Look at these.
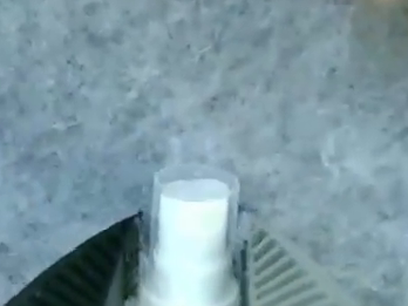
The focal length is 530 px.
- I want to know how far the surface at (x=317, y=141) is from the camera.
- Approx. 4.4 in
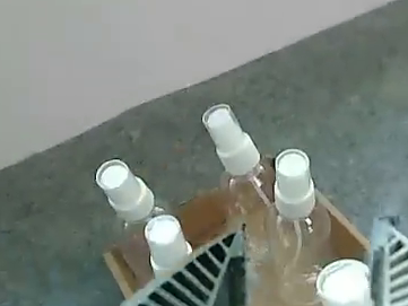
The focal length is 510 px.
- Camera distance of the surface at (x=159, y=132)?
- Approx. 20.3 in
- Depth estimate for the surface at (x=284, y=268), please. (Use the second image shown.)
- Approx. 14.8 in
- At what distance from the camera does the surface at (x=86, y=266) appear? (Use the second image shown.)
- Approx. 16.6 in
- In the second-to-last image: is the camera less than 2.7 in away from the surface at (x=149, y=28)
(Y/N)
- N
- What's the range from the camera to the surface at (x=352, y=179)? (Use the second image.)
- Approx. 16.8 in
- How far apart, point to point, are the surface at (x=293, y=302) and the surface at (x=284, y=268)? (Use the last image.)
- Approx. 1.0 in
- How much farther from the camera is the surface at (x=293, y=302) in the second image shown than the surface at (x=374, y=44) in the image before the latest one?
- 10.1 in
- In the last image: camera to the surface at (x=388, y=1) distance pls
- Approx. 24.1 in
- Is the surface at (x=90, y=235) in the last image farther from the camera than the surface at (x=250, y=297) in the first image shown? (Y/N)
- Y
